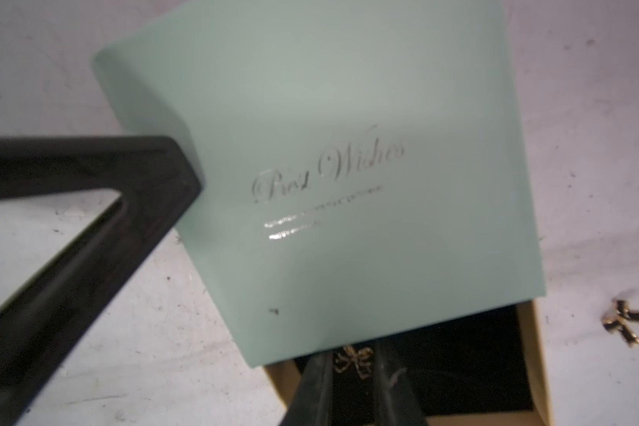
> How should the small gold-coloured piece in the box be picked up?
Grip it gently with the fingertips, since it looks small and delicate.
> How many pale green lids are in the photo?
One.
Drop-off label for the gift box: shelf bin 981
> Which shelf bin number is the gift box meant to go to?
Bin 981.
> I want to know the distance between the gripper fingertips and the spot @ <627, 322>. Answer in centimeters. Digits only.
11.5
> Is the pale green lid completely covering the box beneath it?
No, part of the box's dark inside is showing.
